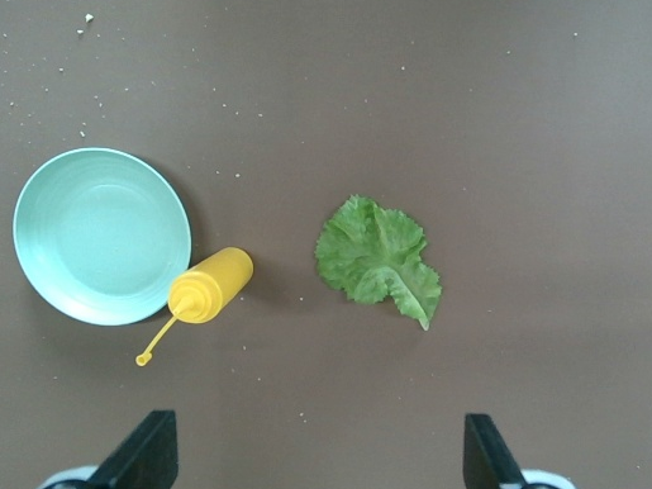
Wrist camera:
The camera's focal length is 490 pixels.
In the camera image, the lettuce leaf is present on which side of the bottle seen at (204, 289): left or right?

right

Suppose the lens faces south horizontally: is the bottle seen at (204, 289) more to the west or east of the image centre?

east

